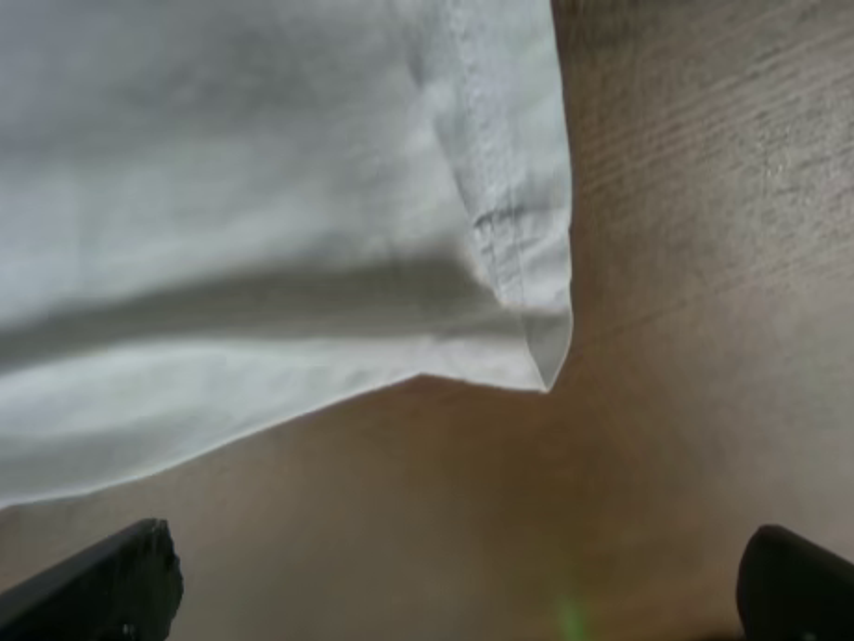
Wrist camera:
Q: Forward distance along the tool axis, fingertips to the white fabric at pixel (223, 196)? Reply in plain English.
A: Moving straight along its axis, the tool tip reaches the level of the white fabric at pixel (223, 196) after 6.6 cm.
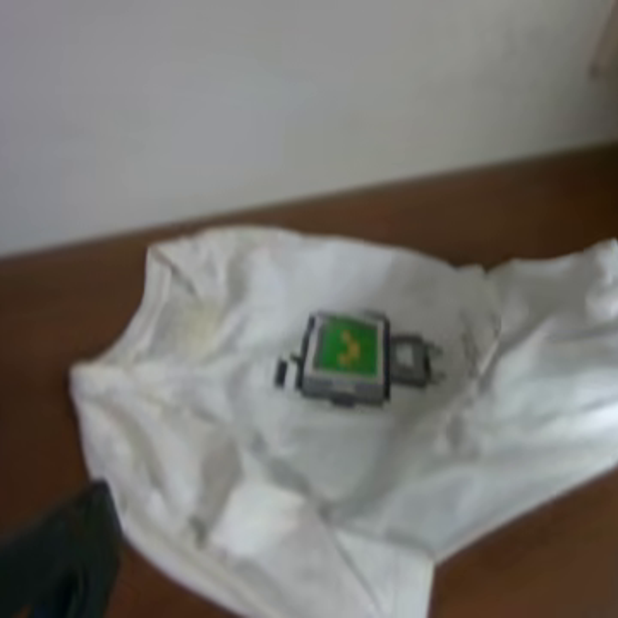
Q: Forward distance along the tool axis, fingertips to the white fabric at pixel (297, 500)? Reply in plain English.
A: Moving straight along its axis, the tool tip reaches the level of the white fabric at pixel (297, 500) after 22.3 cm.
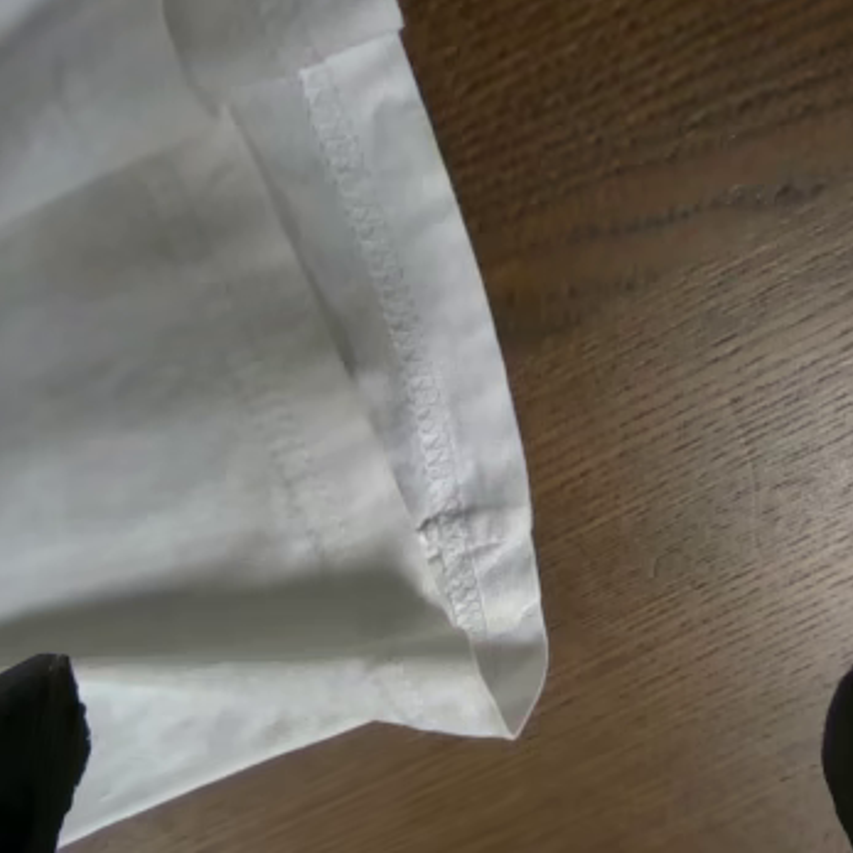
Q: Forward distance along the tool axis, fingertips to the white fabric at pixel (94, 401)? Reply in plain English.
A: Moving straight along its axis, the tool tip reaches the level of the white fabric at pixel (94, 401) after 6.9 cm.
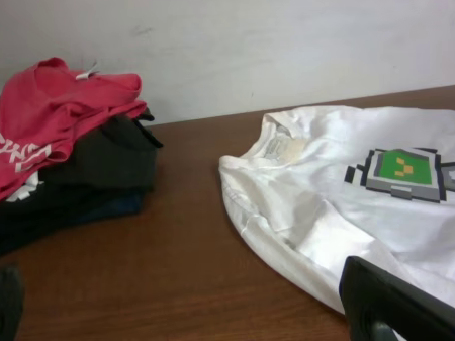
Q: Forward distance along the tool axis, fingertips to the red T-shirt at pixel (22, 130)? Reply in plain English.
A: Moving straight along its axis, the tool tip reaches the level of the red T-shirt at pixel (22, 130) after 29.0 cm.
